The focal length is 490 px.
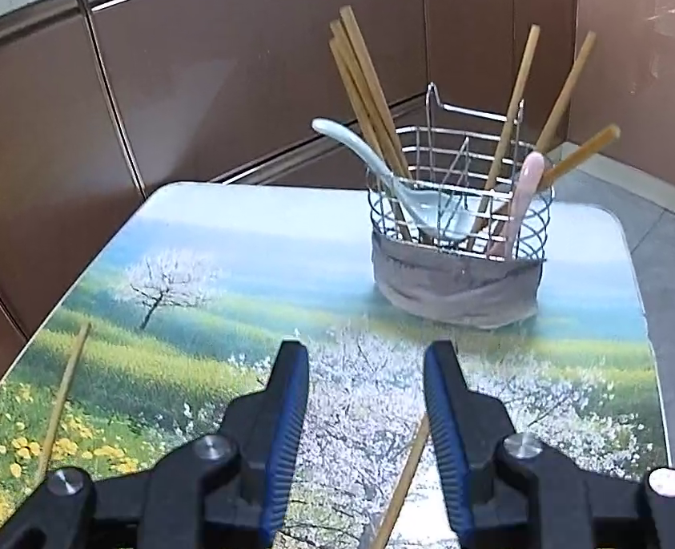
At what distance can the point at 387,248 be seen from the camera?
0.39 metres

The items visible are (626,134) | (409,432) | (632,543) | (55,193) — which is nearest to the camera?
(632,543)

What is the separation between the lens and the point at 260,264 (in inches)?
19.70

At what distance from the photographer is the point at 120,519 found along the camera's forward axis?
0.219 feet

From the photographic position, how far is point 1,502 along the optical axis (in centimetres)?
31.0

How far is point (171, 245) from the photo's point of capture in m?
0.54

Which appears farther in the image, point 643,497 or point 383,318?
point 383,318

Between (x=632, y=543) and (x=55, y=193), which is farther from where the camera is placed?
(x=55, y=193)

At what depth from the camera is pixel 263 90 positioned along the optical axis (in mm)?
676

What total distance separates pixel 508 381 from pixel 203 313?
11.04 inches

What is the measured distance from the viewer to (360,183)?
88.3 cm

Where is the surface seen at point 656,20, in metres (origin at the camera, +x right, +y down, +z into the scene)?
(0.770, -0.598, 0.886)

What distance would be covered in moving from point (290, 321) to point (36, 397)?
259 millimetres

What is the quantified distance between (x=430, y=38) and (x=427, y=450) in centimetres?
74.6

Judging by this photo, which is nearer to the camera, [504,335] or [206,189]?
[504,335]

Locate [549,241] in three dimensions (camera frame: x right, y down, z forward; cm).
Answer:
(21.5, -3.0, 46.7)

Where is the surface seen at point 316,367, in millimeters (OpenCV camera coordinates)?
(-17, 76, 397)

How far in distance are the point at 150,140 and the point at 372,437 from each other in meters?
0.48

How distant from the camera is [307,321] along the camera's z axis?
0.44 m

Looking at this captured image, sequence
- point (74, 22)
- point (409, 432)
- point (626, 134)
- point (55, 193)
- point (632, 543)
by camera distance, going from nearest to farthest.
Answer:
1. point (632, 543)
2. point (409, 432)
3. point (74, 22)
4. point (55, 193)
5. point (626, 134)

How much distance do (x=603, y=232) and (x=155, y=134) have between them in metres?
0.56

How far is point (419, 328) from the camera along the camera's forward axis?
1.356 feet

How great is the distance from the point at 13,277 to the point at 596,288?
70.3cm
